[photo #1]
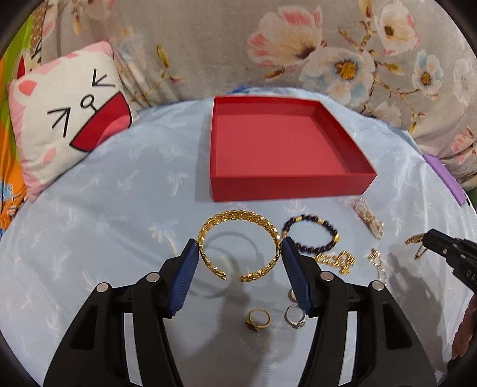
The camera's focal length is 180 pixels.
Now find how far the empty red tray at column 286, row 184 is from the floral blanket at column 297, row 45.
About 36.3 cm

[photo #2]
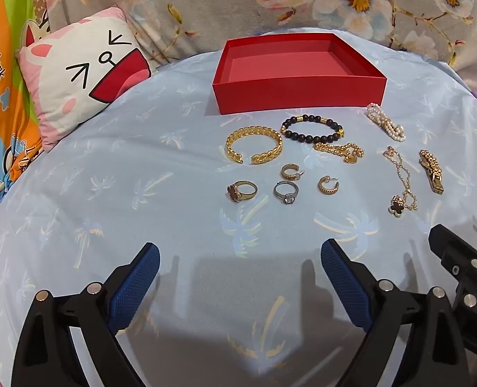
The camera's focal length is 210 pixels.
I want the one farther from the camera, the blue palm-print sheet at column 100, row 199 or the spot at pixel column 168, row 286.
The blue palm-print sheet at column 100, row 199

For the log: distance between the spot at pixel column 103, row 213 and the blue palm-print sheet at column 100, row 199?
About 2.6 cm

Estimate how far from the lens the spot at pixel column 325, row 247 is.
About 10.9 cm

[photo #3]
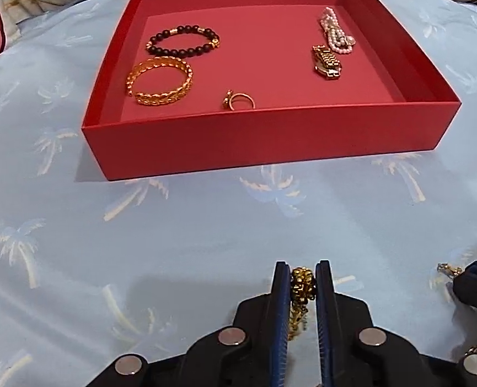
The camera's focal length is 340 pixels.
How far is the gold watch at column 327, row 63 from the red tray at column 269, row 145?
About 11.7 cm

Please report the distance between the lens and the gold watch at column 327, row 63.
About 26.6 cm

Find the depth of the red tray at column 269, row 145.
About 20.3 cm

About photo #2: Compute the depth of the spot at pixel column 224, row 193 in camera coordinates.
About 18.1 cm

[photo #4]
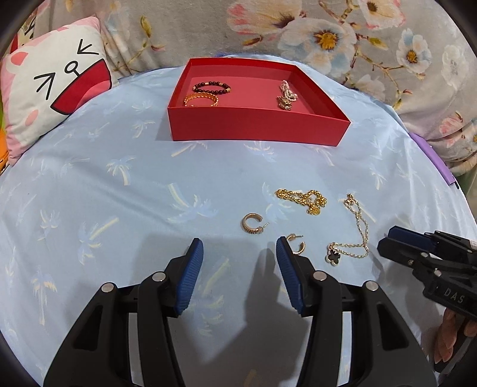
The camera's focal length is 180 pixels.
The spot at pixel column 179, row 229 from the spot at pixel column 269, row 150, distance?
About 14.4 cm

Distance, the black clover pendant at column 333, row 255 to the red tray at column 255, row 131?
About 16.4 cm

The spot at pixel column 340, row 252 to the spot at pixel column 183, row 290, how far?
About 13.0 cm

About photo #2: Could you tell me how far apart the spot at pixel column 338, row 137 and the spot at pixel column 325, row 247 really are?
About 14.5 cm

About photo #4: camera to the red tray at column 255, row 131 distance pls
About 21.7 cm

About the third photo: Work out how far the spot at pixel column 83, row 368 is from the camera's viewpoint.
About 13.5 cm

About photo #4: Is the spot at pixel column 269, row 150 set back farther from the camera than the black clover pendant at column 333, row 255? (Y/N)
Y

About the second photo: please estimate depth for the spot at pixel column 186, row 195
About 18.6 cm

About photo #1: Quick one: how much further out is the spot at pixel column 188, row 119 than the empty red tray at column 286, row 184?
About 16.7 cm

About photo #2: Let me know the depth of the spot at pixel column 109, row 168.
About 23.9 cm

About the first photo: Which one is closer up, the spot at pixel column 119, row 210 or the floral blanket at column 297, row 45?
The spot at pixel column 119, row 210

